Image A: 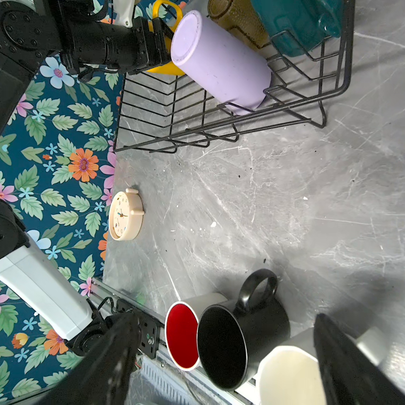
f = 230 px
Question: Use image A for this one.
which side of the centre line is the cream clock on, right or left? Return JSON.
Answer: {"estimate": "left"}

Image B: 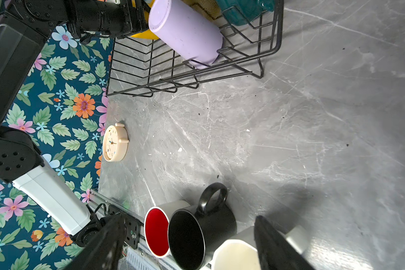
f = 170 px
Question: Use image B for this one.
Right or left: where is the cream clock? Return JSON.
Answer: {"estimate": "left"}

